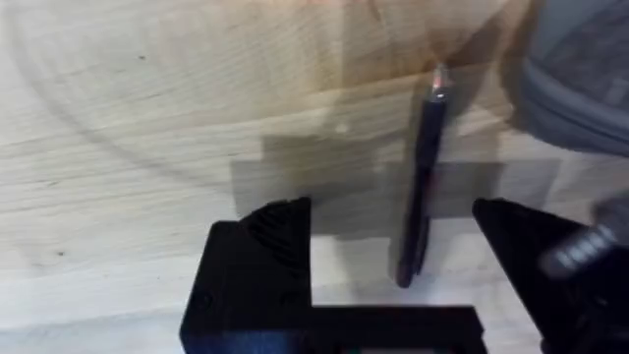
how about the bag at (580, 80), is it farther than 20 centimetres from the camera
no
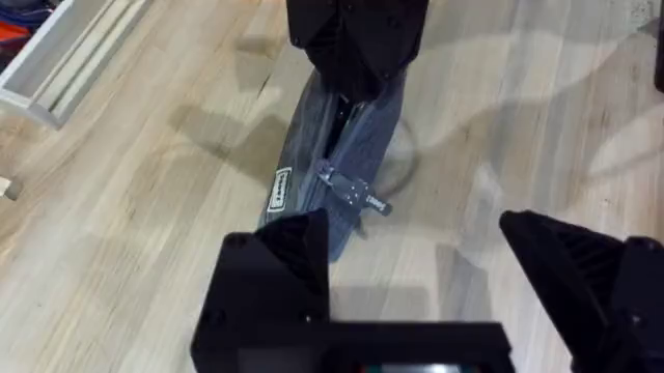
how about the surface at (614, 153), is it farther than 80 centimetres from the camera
no
